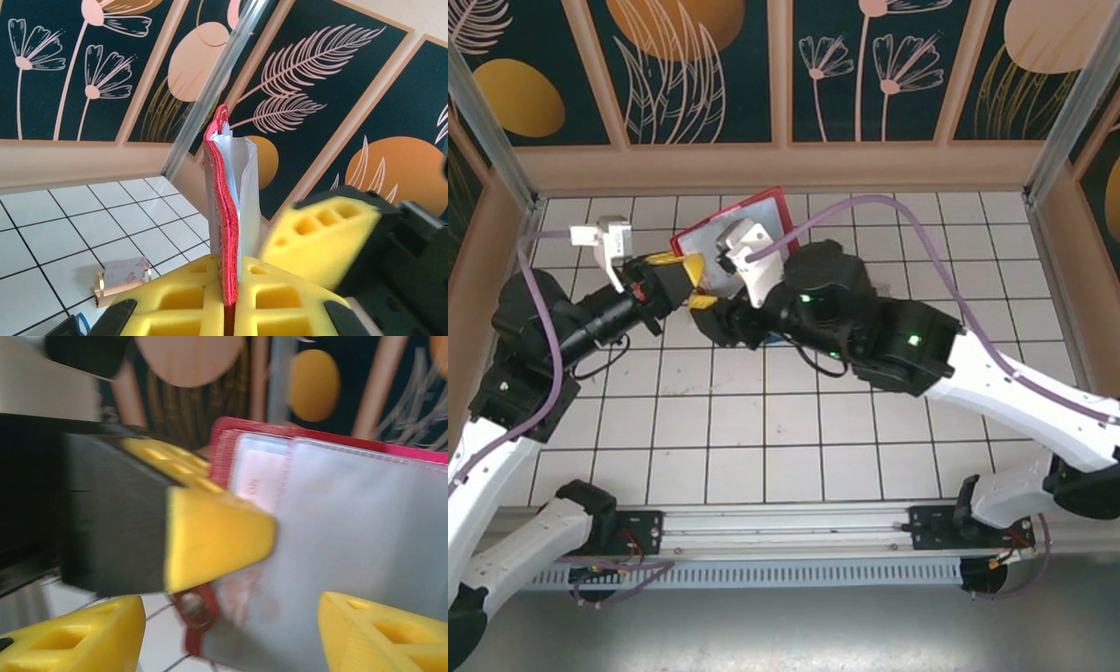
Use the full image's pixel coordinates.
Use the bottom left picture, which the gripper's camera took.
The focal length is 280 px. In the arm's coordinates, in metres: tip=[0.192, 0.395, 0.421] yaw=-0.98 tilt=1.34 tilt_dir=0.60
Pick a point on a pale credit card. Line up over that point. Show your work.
Pale credit card: at (256, 479)
Going straight down, the gripper lands at: (232, 640)
Offset right in the image ≈ 0.011 m
Offset up in the image ≈ 0.030 m
Image right, in the arm's axes = (cos(yaw), sin(yaw)) = (cos(-0.98), sin(-0.98)) = (0.557, -0.830)
Image up, in the arm's axes = (-sin(yaw), cos(yaw)) = (0.830, 0.557)
Move = offset right × image right + offset up × image up = 0.011 × (0.557, -0.830) + 0.030 × (0.830, 0.557) = (0.031, 0.008) m
Goal = tip + move = (0.192, 0.395) + (0.031, 0.008) = (0.223, 0.403) m
Distance to move = √(0.031² + 0.008²) = 0.032 m
Lined up already (within 0.02 m)? 0.032 ≥ 0.02, so no
